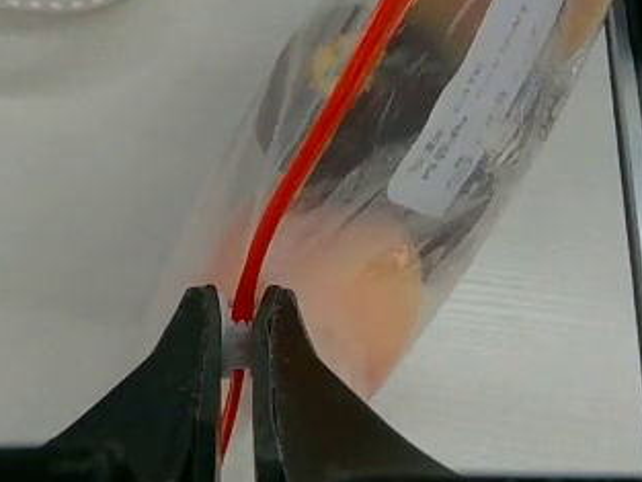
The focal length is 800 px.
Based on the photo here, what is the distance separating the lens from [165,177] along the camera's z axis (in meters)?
0.398

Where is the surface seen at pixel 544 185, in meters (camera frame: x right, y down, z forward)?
(0.114, -0.029, 0.428)

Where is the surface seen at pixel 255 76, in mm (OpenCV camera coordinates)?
(-36, -88, 427)

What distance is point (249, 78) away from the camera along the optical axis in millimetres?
426

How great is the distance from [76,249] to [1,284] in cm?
3.9

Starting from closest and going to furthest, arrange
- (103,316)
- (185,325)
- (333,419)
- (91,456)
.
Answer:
1. (91,456)
2. (333,419)
3. (185,325)
4. (103,316)

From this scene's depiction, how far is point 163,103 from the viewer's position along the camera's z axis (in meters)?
0.413

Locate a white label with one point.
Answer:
(495,107)

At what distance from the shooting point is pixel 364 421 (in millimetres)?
89

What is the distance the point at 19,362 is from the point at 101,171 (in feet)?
0.335

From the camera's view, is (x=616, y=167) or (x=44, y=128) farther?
(x=616, y=167)

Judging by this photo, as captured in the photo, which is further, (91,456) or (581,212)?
(581,212)

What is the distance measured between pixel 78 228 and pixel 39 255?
0.074 ft

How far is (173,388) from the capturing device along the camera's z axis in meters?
0.097

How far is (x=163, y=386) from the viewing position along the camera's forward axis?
0.098 meters

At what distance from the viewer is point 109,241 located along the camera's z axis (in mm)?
382

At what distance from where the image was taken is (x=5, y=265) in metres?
0.370
